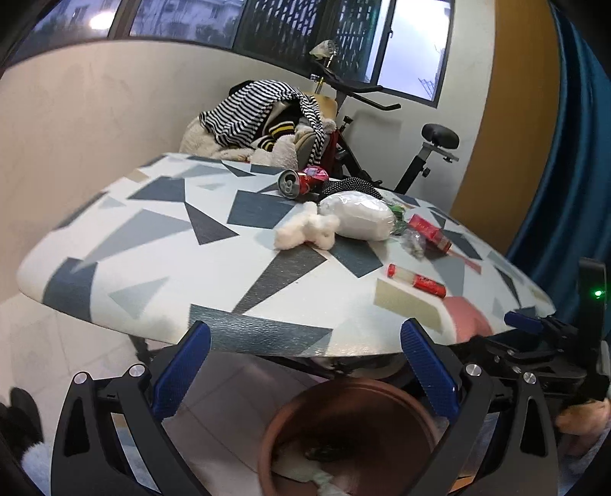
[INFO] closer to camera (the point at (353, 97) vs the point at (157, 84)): point at (157, 84)
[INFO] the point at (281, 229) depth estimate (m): 0.257
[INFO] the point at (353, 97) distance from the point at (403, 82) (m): 0.392
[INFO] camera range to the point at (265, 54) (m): 1.134
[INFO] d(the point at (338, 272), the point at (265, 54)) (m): 1.640
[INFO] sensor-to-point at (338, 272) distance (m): 0.263
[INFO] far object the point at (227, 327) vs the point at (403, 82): point at (403, 82)
